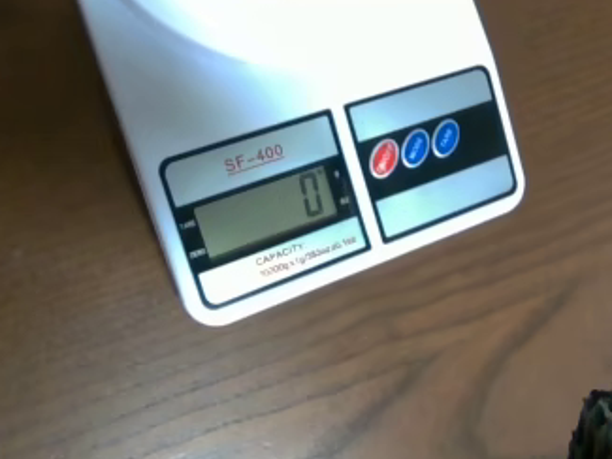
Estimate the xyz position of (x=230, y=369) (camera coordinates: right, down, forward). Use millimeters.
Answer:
(-29, 53, 230)

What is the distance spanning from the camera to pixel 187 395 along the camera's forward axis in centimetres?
22.4

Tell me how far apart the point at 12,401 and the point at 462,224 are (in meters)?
0.18

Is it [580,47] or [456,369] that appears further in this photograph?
[580,47]

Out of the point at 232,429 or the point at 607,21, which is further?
the point at 607,21

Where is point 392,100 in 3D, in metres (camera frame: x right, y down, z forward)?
(0.033, -0.050, 0.237)

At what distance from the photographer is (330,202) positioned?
23.0 cm

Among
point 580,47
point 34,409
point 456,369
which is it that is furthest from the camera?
point 580,47

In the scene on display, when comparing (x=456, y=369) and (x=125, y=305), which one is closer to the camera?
(x=125, y=305)

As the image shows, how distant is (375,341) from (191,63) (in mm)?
130

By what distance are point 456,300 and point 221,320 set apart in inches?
4.15

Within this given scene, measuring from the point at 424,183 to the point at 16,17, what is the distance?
16.5 centimetres

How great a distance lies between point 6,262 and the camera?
20.8 cm

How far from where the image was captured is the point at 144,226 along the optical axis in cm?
22.4

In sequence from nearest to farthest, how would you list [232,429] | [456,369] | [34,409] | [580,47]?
1. [34,409]
2. [232,429]
3. [456,369]
4. [580,47]

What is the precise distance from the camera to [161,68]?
0.682 ft

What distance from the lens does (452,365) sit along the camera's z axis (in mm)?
261

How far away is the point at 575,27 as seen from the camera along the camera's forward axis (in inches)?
11.74

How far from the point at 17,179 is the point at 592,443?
0.634 feet

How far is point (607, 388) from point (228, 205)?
0.647ft

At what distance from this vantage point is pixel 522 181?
0.26 metres

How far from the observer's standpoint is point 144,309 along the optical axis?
0.22 metres

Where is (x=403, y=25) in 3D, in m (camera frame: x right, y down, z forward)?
(0.038, -0.080, 0.240)
